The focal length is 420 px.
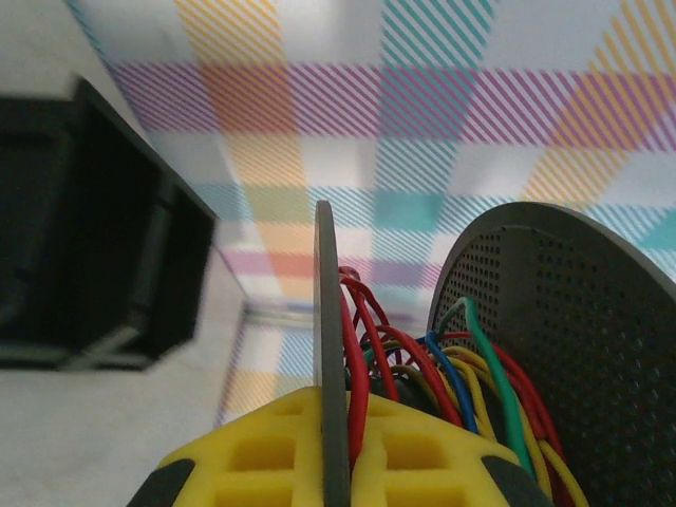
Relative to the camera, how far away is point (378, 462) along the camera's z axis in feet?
0.207

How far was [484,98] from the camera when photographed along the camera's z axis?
1.280 feet

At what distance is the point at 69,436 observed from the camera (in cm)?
37.1

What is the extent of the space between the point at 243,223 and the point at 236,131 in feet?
0.610

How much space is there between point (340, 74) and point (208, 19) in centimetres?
12.4

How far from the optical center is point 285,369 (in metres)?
0.867

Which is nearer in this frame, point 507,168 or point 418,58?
point 418,58

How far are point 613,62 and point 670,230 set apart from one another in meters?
0.298

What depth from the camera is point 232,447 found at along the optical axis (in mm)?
68

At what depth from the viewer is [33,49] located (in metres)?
0.304

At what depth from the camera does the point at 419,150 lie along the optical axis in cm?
45.6

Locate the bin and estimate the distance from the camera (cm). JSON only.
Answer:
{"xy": [95, 232], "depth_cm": 33.8}

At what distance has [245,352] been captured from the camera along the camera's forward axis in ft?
2.921

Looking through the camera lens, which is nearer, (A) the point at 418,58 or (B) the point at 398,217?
(A) the point at 418,58

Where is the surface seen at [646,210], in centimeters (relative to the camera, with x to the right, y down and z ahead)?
(38.3, -5.4, 49.9)

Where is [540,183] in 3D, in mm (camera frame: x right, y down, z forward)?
(241, -83, 477)

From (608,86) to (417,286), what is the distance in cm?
43.8

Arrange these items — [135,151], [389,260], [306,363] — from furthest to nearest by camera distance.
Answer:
1. [306,363]
2. [389,260]
3. [135,151]
